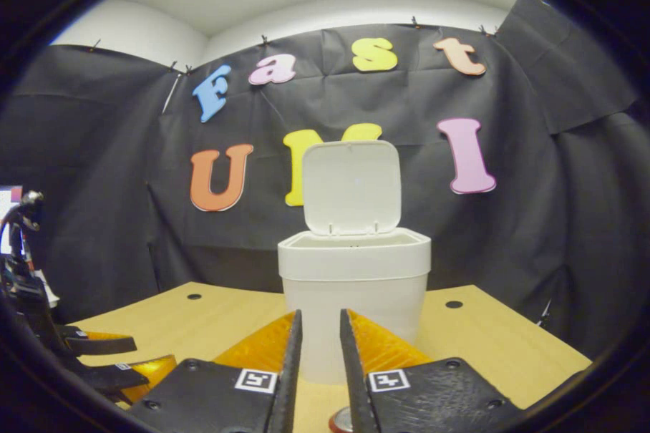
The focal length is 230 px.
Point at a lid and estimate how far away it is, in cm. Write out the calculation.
Position in the image: (351, 169)
Edge pixels: (302, 189), (400, 186)
Size in the image = sqrt((400 - 302)^2 + (189 - 186)^2) = 98 px
Physical size: about 18.8 cm
Distance from the camera = focal length * physical size / size in the image = 230 * 18.8 / 98 = 44.1 cm
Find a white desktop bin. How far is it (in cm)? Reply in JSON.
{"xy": [353, 262], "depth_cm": 24.9}
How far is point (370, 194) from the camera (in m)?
0.422
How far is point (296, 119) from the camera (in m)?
0.785
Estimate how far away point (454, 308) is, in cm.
51.8
